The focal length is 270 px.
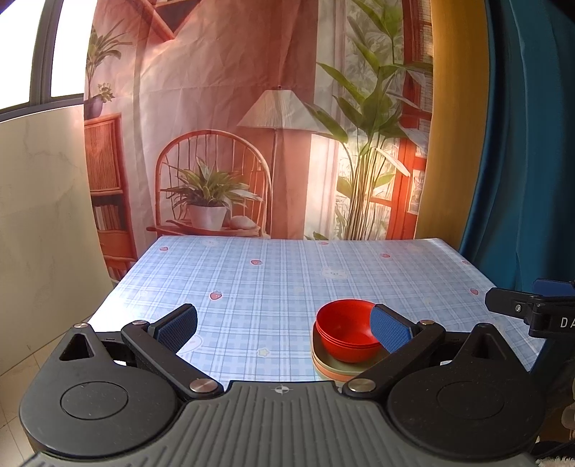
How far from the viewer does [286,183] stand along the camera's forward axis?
792mm

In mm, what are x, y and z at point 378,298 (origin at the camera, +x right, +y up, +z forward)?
(195, -118, 519)

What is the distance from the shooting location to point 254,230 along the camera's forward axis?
2.834ft

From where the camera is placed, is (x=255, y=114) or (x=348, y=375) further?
(x=255, y=114)

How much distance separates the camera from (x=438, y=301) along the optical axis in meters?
0.498

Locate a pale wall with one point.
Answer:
(43,216)

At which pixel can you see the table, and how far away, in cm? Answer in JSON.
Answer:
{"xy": [273, 273], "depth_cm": 59.7}

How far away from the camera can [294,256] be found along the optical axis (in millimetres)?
673

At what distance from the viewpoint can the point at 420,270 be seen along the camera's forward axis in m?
0.621

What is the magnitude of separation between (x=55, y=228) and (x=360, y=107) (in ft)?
3.799

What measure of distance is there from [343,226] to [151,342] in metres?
0.805

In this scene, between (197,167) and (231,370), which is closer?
(231,370)

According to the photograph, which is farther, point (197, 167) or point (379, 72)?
point (197, 167)

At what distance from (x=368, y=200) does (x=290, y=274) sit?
37.8 centimetres

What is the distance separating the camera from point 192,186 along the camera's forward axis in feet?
2.630

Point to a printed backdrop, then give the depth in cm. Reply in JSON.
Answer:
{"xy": [252, 126], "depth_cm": 71.4}

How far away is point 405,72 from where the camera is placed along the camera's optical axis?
610 mm

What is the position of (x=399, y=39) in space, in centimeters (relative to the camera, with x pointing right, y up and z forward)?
(33.8, 58.7, 56.6)

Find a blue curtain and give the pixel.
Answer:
(521, 162)

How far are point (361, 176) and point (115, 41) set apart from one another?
93.1cm

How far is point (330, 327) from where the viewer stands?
382 mm
